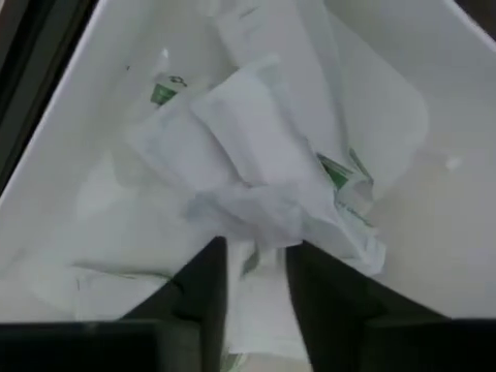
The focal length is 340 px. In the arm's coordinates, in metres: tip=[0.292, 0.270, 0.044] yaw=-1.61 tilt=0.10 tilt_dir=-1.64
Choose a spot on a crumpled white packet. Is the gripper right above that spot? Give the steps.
Crumpled white packet: at (250, 164)
Where the gripper would land: (248, 232)
Offset right in the picture ~ 0.000 m
Offset up in the picture ~ 0.025 m
Picture right, in the arm's axes = (cos(yaw), sin(yaw)) = (cos(-1.61), sin(-1.61)) = (-0.039, -0.999)
Picture up, in the arm's axes = (-sin(yaw), cos(yaw)) = (0.999, -0.039)
Move = offset right * picture right + offset up * picture up = 0.000 * (-0.039, -0.999) + 0.025 * (0.999, -0.039) = (0.025, -0.001) m
Goal = tip + move = (0.292, 0.270) + (0.025, -0.001) = (0.317, 0.269) m
Distance to move = sqrt(0.025**2 + (-0.001)**2) = 0.025 m
Lined up (within 0.02 m)? 0.025 >= 0.02, so no
